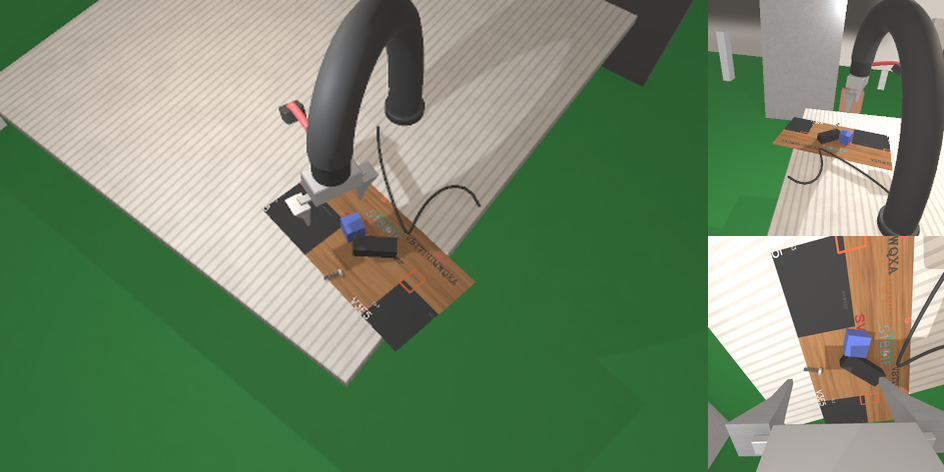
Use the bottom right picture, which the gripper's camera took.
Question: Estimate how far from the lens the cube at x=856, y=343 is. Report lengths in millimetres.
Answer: 252 millimetres

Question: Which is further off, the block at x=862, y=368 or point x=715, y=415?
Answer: Point x=715, y=415

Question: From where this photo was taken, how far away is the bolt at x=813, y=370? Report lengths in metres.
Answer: 0.311 metres

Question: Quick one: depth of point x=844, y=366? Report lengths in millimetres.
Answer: 286 millimetres

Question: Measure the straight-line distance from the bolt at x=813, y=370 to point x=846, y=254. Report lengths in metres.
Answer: 0.210 metres

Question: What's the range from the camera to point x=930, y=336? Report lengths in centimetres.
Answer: 28.4 centimetres

